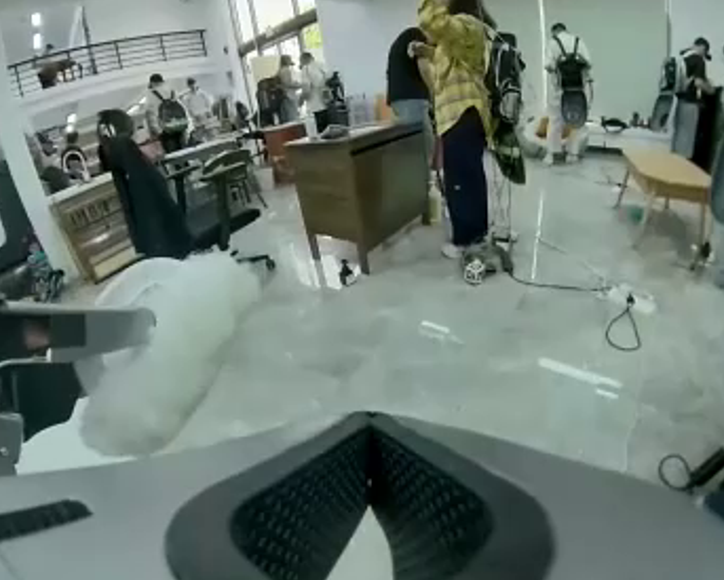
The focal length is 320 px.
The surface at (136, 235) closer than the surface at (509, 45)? No
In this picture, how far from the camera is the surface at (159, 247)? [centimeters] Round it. Approximately 128 centimetres
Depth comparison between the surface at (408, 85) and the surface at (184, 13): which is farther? The surface at (184, 13)
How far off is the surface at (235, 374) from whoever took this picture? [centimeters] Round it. Approximately 126 centimetres
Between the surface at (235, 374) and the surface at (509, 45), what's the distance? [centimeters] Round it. Approximately 190 centimetres
